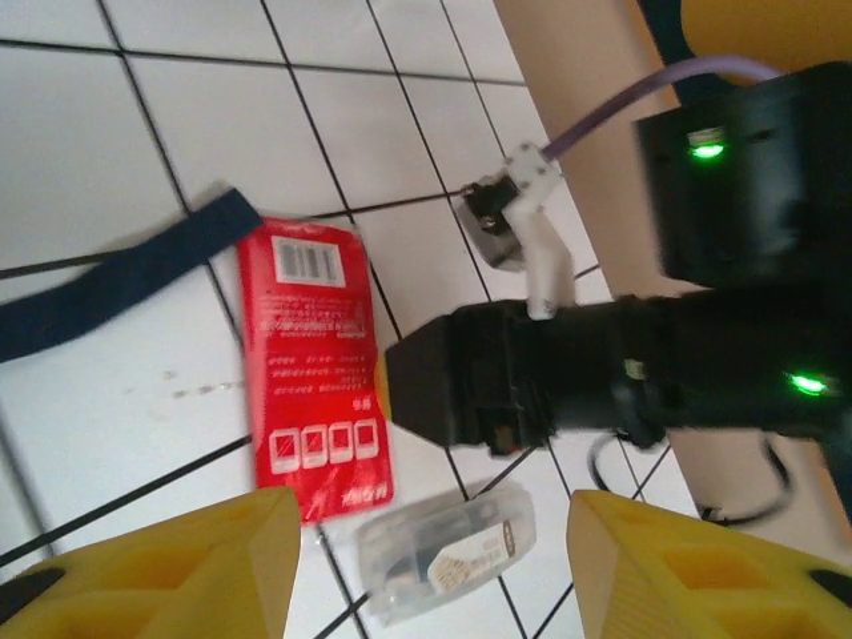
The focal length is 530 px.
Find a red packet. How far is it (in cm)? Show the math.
Position in the image: (313, 353)
Opposite edges: (295, 222), (329, 518)
Size in the image = √((329 - 295)² + (518 - 222)²) = 298 px
Actual size ≈ 15.9 cm
Distance = focal length · actual size / size in the image = 530 · 15.9 / 298 = 28.3 cm
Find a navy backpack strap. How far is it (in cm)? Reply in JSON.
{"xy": [120, 280], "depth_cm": 22.6}
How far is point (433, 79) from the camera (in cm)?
42.9
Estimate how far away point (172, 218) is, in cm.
25.4
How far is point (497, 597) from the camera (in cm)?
32.8
